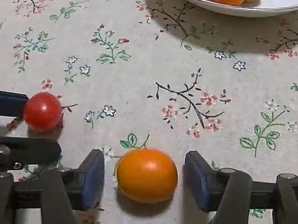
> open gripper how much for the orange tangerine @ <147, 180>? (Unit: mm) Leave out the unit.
31
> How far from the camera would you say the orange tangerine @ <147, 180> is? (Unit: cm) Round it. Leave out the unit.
13
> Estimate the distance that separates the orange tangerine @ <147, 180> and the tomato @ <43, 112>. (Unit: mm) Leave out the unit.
90
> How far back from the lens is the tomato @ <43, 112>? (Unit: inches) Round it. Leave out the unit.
7
